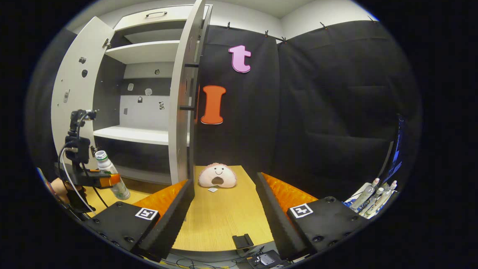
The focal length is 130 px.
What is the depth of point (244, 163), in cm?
110.5
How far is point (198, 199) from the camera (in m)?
0.562
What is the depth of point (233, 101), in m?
1.025
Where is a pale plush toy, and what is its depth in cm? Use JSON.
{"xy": [216, 175], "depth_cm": 68.3}
